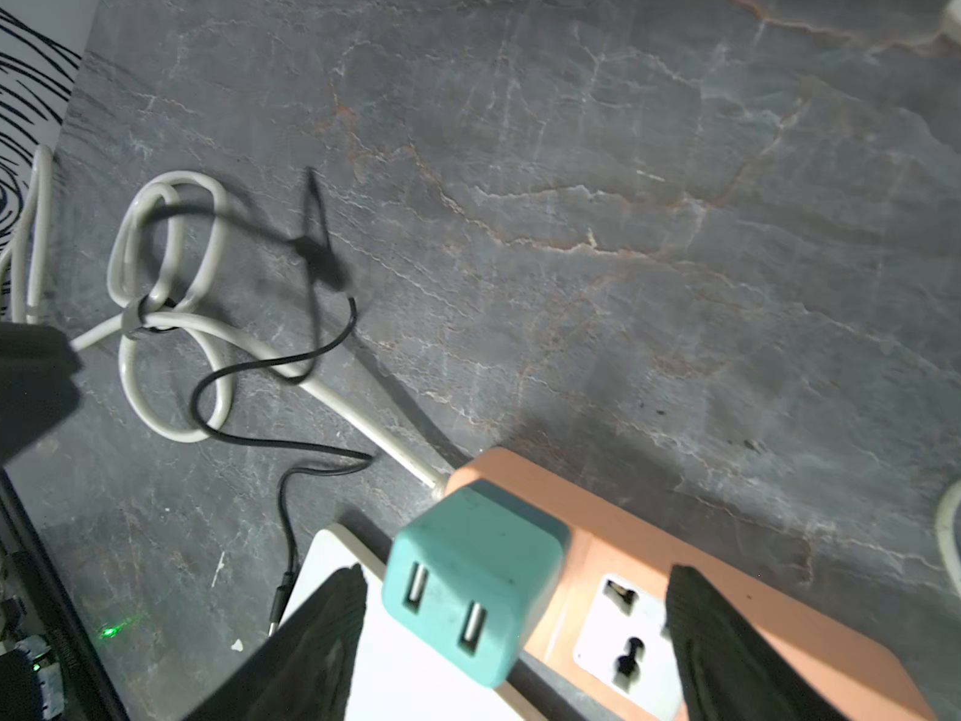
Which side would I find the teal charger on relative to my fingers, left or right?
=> Left.
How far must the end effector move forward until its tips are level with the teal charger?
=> I'd say 14 millimeters.
